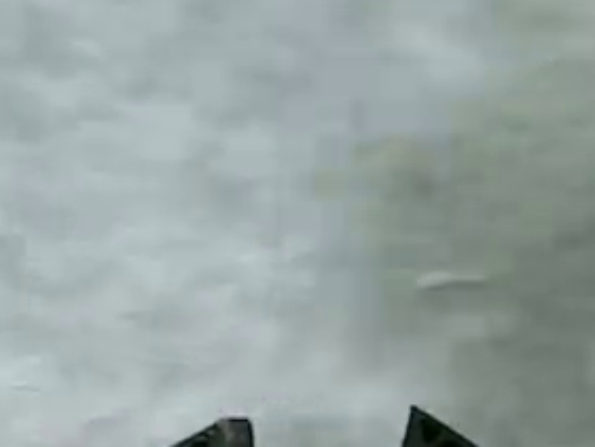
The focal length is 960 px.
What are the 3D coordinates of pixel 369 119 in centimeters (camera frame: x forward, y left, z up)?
(13.4, -1.0, 1.4)

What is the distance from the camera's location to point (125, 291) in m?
0.142

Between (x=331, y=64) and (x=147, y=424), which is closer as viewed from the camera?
(x=331, y=64)

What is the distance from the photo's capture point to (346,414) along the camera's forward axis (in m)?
0.151

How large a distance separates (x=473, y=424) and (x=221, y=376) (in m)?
0.041

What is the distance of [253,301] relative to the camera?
0.470 ft

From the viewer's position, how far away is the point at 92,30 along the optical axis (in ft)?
0.423

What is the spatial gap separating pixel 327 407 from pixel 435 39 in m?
0.059

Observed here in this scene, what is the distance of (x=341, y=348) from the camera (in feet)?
0.480

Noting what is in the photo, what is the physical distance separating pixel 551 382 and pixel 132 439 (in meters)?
0.067

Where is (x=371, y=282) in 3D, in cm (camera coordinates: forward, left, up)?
(14.3, -1.1, -0.9)

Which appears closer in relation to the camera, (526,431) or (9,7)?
(9,7)

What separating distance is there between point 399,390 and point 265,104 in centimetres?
5.0

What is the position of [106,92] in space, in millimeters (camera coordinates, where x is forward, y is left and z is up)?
(132, 26, 18)

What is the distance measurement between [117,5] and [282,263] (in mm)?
42

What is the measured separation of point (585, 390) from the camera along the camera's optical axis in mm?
150

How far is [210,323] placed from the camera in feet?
0.474

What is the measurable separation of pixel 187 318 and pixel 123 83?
3.6 centimetres

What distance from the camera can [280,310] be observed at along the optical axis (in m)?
0.144

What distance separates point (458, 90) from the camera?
133 mm
